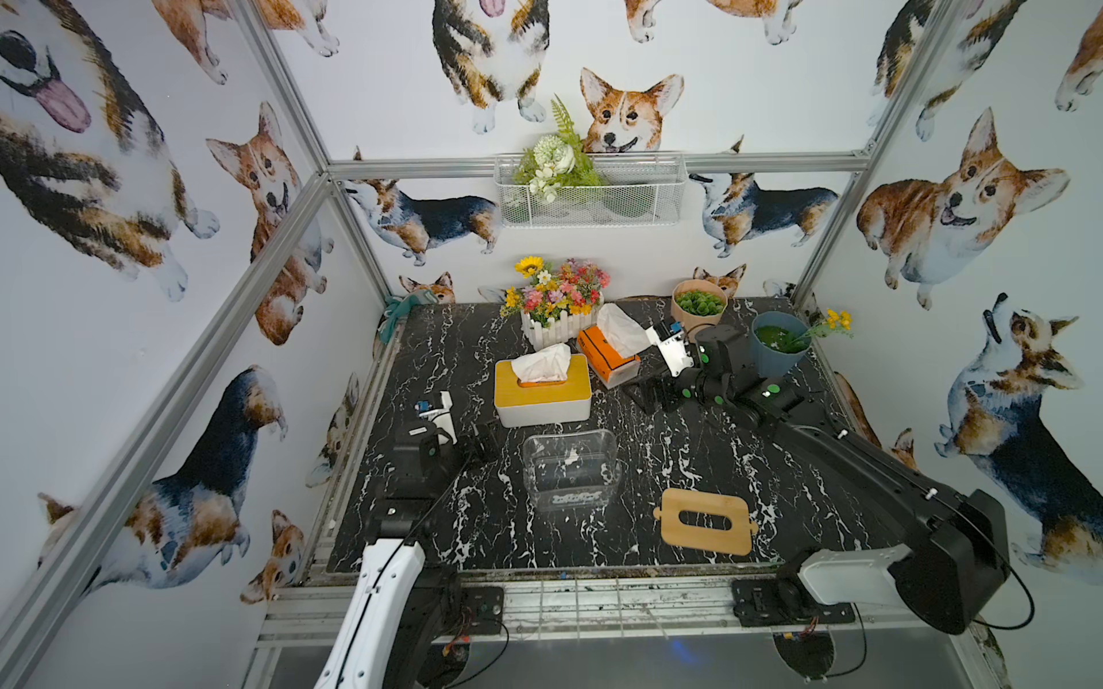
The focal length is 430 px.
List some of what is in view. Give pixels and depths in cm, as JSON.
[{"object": "yellow tissue box lid", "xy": [578, 384], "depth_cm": 96.1}, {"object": "white tissue box base", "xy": [542, 413], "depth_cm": 96.4}, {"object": "white fence flower planter", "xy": [554, 304], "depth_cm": 103.5}, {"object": "teal cloth in corner", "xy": [396, 305], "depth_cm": 120.9}, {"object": "blue pot with yellow flowers", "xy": [778, 341], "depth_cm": 105.1}]
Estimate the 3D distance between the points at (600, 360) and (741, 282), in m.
0.517
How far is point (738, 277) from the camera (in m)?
1.235
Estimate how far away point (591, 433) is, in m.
0.862
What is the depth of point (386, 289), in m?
1.199
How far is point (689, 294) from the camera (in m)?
1.089
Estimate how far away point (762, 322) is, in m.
1.069
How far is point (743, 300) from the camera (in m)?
1.253
